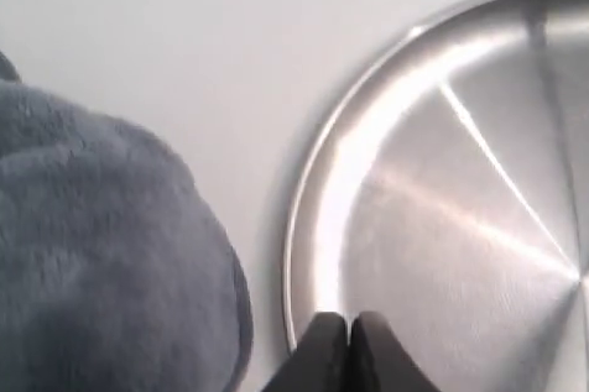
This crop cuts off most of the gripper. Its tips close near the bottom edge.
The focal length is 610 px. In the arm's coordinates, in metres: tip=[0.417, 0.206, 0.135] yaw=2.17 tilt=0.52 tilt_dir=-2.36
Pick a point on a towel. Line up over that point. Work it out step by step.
Towel: pixel (98, 309)
Going straight down, the gripper lands at: (372, 348)
Offset right in the picture: about -0.083 m
Offset up in the picture: about 0.015 m
Picture right, in the arm's axes = (cos(yaw), sin(yaw)) = (cos(2.17), sin(2.17)) = (-0.564, 0.826)
Picture up, in the arm's axes = (-sin(yaw), cos(yaw)) = (-0.826, -0.564)
Move = offset right * picture right + offset up * picture up = -0.083 * (-0.564, 0.826) + 0.015 * (-0.826, -0.564) = (0.034, -0.077) m
Target = tip + move = (0.417, 0.206) + (0.034, -0.077) = (0.451, 0.129) m
Length of the move = sqrt(0.034^2 + (-0.077)^2) = 0.084 m
Lined up before the move (within 0.02 m)? 0.084 >= 0.02, so no
